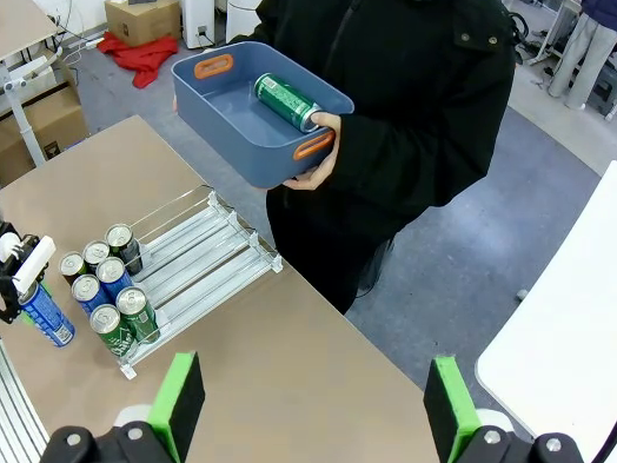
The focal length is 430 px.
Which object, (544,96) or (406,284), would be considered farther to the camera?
(544,96)

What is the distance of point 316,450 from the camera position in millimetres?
657

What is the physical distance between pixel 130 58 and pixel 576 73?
12.347 ft

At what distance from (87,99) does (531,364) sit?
2.847 meters

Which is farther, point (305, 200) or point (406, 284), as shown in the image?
point (406, 284)

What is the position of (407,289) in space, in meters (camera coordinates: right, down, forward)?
(0.457, 0.263, 1.902)

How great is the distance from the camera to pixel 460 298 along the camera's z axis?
74.68 inches

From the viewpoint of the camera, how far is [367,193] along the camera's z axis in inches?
26.19

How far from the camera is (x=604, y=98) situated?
3.214 metres

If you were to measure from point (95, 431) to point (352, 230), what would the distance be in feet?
2.067

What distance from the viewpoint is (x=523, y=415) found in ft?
2.381

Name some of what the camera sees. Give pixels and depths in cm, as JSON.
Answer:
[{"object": "green can", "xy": [285, 101], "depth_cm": 70.1}, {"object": "dispenser", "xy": [205, 263], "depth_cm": 85.6}]

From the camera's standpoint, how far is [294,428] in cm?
67.8

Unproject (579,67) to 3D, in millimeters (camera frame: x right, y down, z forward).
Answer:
(2347, -1443, 2969)

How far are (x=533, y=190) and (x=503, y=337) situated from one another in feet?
6.384

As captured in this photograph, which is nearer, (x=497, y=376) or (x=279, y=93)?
(x=279, y=93)

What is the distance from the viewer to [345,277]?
43.29 inches

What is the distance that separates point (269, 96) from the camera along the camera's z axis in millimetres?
722
